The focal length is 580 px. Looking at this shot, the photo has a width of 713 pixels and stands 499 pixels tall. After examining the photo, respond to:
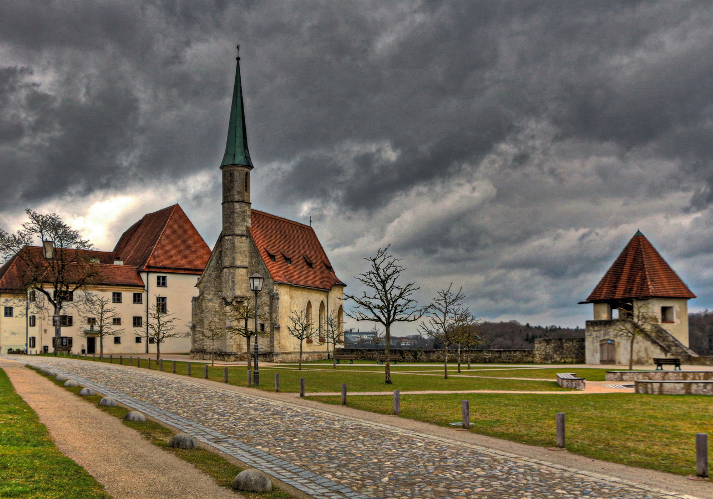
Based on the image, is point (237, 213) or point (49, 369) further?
point (237, 213)

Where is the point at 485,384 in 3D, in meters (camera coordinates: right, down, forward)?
(6.06, 6.36, 27.17)

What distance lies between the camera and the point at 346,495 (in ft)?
27.5

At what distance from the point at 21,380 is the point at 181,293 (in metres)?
42.4

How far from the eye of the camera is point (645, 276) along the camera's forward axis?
146 ft

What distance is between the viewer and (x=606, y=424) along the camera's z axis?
15.1m

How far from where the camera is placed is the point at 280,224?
61.1 m

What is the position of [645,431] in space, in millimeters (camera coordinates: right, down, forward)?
(7062, 4448, 14133)

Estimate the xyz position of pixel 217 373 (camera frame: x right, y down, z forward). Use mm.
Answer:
(-8025, 7175, 33406)

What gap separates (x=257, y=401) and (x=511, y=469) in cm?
1156

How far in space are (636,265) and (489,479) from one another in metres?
41.7

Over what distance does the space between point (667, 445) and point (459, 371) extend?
23.0m

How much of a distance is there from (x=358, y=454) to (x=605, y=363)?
39.4 meters

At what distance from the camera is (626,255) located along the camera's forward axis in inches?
1876

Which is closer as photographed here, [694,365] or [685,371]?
[685,371]

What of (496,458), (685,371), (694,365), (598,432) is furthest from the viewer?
(694,365)

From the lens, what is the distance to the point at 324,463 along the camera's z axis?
1038cm

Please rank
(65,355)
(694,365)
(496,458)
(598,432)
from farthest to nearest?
(65,355) > (694,365) > (598,432) > (496,458)

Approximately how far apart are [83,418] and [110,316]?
5007cm

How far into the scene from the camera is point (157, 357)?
1639 inches

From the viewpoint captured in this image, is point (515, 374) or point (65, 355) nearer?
point (515, 374)

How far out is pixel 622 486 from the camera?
9.26 metres

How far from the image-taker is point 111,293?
204ft
